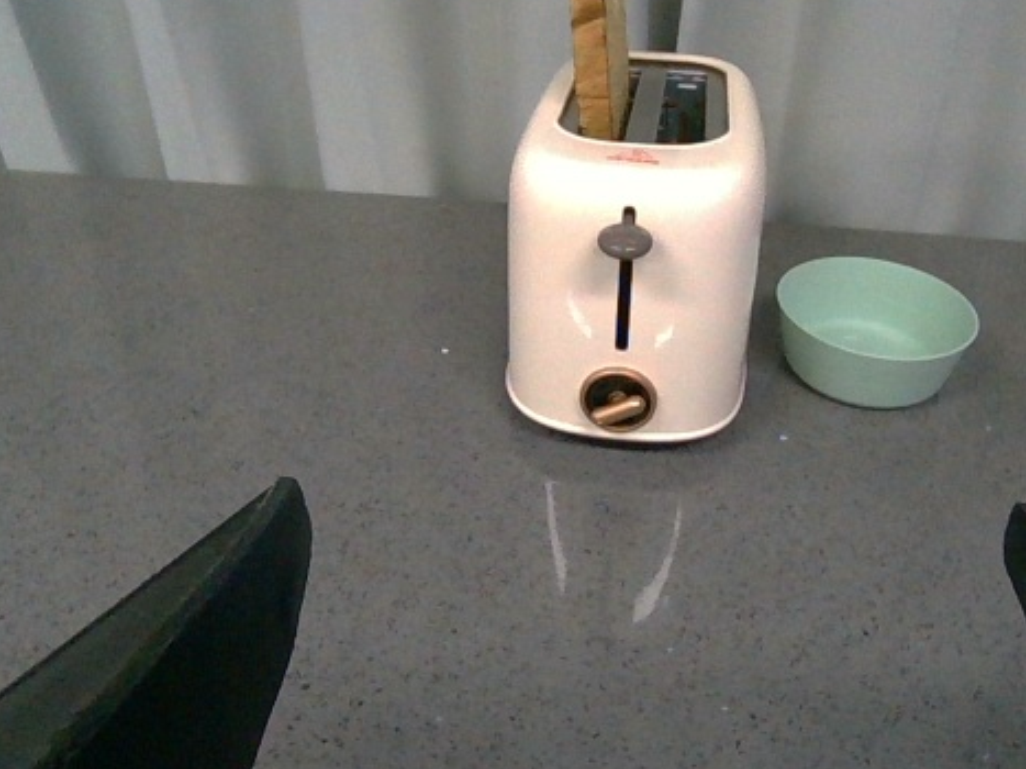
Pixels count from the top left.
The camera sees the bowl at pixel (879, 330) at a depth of 58.7 cm.
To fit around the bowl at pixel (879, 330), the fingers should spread 11.5 cm.
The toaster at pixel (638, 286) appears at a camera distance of 41.6 cm.
